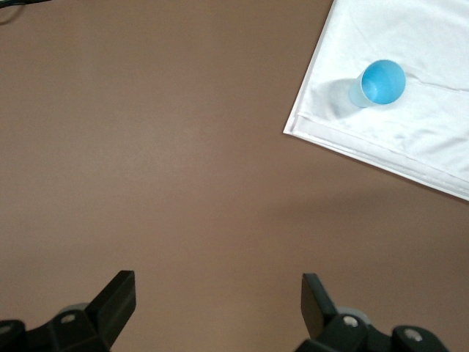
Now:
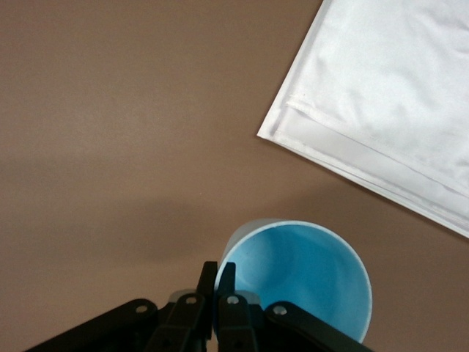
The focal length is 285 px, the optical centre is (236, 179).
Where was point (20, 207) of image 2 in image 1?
[156, 184]
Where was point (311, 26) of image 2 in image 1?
[306, 73]
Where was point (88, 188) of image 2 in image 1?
[192, 170]
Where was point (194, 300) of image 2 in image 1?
on the gripper
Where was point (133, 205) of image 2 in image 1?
[217, 177]
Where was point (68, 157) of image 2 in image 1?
[181, 154]
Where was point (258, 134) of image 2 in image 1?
[283, 132]
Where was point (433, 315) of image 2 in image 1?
[397, 229]
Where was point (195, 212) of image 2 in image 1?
[252, 178]
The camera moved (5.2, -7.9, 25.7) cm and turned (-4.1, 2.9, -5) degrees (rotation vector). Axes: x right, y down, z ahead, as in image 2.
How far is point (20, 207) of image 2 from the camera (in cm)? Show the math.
Same point in image 1: (156, 184)
Lens distortion: small
Without the rotation = (156, 184) rotated by (4.1, -2.9, 5) degrees = (141, 156)
Shift in x = 141 - 20 = 121 px
Pixels from centre = 141 - 236 = -95 px
Depth = (focal length * move right - pixels from centre * move ahead) / shift = (285 * 5.2 - (-95) * 25.7) / 121 = (1482 - (-2441.5)) / 121 = 3923.5 / 121 = 32.4 cm
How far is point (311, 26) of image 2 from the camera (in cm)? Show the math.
Same point in image 1: (306, 73)
Lens distortion: small
Without the rotation = (306, 73) rotated by (4.1, -2.9, 5) degrees = (303, 57)
Shift in y = 57 - 26 = 31 px
Pixels from centre = 57 - 179 = -122 px
Depth = (focal length * move down - pixels from centre * move ahead) / shift = (285 * (-7.9) - (-122) * 25.7) / 31 = (-2251.5 - (-3135.4)) / 31 = 883.9 / 31 = 28.5 cm
